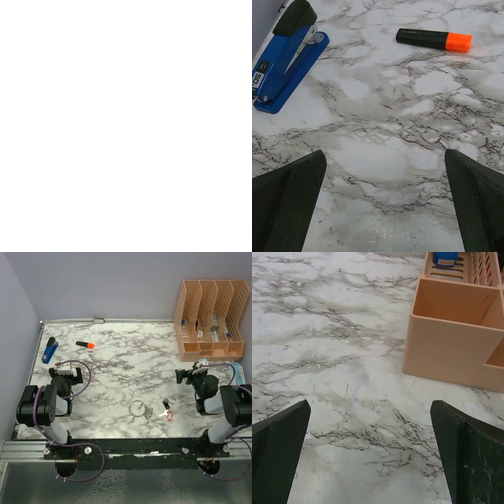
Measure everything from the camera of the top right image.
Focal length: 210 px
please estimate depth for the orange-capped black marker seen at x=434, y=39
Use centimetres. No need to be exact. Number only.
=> 28
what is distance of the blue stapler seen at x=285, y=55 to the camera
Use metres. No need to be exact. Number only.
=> 0.25
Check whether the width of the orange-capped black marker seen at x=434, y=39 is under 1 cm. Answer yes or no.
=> no
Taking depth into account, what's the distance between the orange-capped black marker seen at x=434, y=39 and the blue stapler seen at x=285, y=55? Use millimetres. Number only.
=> 193
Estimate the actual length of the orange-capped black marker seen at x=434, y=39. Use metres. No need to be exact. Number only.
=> 0.10
